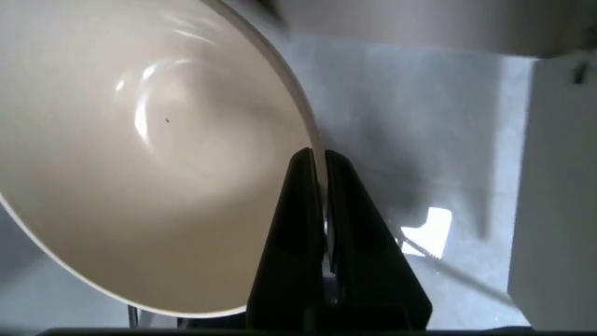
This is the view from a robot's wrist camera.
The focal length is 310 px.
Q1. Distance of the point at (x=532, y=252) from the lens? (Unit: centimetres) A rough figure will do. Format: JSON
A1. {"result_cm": 47}

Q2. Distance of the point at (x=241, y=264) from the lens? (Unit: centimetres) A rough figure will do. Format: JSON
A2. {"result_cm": 15}

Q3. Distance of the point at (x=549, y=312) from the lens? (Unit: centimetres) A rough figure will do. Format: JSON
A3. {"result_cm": 42}

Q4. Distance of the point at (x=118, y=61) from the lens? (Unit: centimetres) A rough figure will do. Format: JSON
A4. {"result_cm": 14}

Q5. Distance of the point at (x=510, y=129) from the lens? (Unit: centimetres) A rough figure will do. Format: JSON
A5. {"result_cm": 61}

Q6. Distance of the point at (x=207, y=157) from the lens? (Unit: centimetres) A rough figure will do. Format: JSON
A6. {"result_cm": 16}

